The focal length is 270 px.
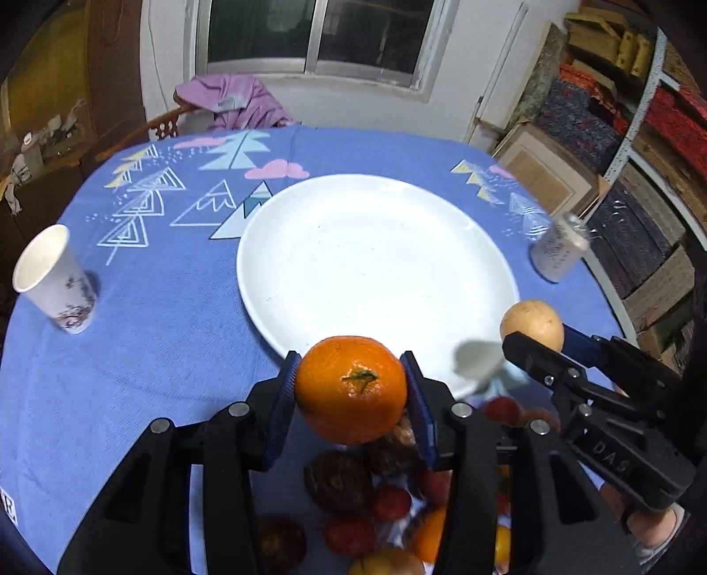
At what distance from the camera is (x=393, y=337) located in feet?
0.698

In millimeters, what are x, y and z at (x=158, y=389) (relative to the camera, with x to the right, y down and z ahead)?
(-142, 73, 156)

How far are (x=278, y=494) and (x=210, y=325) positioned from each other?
13.6cm

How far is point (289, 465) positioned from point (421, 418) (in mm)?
117

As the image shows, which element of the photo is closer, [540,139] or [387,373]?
[387,373]

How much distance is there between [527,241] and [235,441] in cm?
44.5

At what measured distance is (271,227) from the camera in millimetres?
237

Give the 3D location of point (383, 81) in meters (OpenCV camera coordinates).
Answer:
(0.169, -1.047, 1.053)

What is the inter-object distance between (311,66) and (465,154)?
98.4 centimetres

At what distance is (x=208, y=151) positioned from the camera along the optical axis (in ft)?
1.136

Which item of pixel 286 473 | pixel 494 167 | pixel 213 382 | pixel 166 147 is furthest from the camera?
pixel 494 167

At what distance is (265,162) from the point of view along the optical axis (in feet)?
1.122

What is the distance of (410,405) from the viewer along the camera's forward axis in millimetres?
99

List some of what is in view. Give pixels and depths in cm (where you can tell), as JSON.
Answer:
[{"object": "empty white plate", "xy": [376, 261], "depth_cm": 25.9}, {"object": "orange mandarin", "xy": [351, 389], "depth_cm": 9.0}, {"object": "paper cup", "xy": [53, 283]}]

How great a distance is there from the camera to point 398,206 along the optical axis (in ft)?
0.993

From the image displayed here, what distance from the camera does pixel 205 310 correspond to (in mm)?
203

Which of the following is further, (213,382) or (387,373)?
(213,382)

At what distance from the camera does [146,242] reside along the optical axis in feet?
0.764
